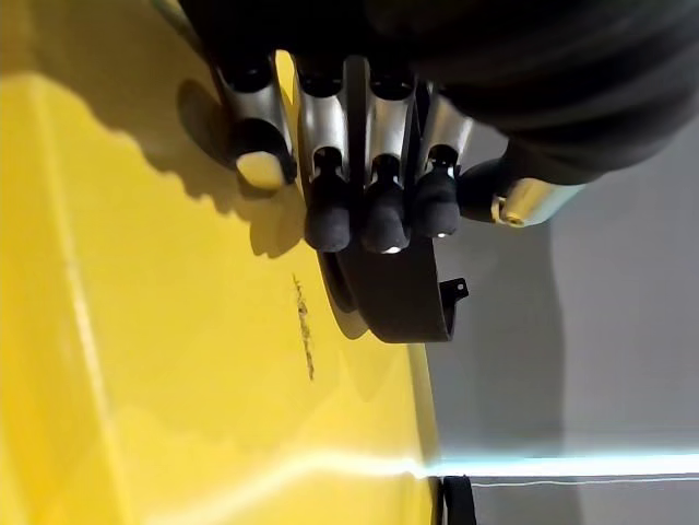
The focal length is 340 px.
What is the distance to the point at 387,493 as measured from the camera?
4.59 inches

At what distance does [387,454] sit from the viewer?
127 mm

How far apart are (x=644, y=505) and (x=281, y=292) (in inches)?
33.42

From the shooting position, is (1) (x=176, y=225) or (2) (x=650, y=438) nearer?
(1) (x=176, y=225)

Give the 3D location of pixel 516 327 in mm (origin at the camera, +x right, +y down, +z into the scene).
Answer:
(300, 85, 642)

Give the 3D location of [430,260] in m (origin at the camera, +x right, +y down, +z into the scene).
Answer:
(0.022, -0.007, 0.103)

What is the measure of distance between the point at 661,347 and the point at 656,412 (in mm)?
117

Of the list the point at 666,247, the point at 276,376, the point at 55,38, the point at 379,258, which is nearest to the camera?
the point at 55,38

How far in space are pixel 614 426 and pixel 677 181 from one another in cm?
43.2

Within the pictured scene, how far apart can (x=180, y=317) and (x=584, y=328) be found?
2.342 feet

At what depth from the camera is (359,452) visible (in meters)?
0.101

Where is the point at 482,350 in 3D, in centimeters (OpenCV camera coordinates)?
(24.4, 13.3, 66.3)

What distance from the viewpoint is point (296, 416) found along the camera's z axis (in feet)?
0.252

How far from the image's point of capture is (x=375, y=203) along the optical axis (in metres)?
0.071

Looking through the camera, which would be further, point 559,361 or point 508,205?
point 559,361

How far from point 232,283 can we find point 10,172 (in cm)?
3.2

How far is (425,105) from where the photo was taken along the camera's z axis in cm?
8.4

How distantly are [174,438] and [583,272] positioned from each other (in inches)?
27.57

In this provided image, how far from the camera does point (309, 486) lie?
2.82 inches

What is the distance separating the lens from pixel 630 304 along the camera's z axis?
1.911 ft

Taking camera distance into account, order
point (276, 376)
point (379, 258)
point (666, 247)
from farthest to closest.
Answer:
point (666, 247), point (379, 258), point (276, 376)

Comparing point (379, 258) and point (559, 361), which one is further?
point (559, 361)

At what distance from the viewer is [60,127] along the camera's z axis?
0.034m
